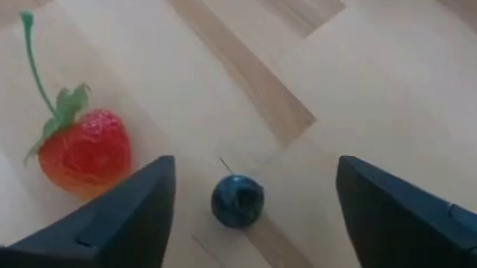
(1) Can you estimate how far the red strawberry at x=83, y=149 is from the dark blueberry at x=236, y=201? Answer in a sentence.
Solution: The distance is about 4.5 cm.
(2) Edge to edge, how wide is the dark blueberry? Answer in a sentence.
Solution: It's about 1.5 cm across.
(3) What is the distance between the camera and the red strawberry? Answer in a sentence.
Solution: It's 10.4 cm away.
